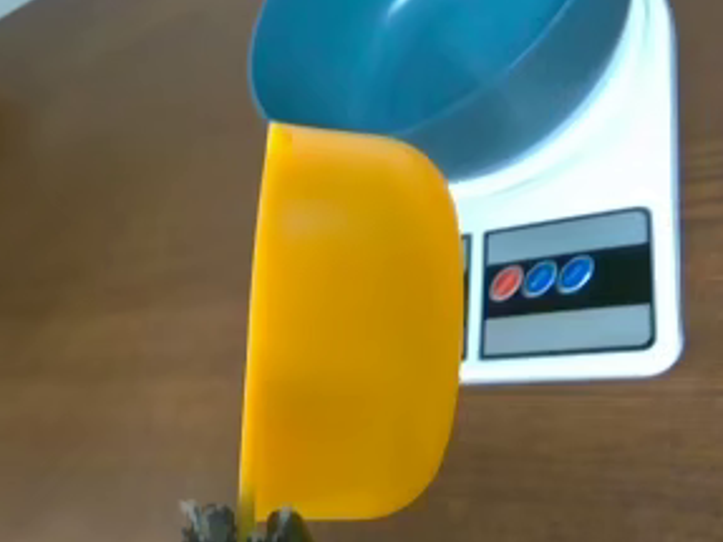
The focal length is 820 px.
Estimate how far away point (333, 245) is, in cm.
10.4
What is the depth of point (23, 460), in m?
0.529
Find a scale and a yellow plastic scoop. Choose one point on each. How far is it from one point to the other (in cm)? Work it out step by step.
Scale: pixel (565, 215), depth ≈ 32.7 cm
Yellow plastic scoop: pixel (353, 351), depth ≈ 10.2 cm
Gap across the image ≈ 11.4 cm
Depth gap = 32.7 - 10.2 = 22.5 cm
Distance = √(gap across the image² + depth gap²) = √(11.4² + 22.5²) = 25.2 cm
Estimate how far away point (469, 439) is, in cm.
33.3
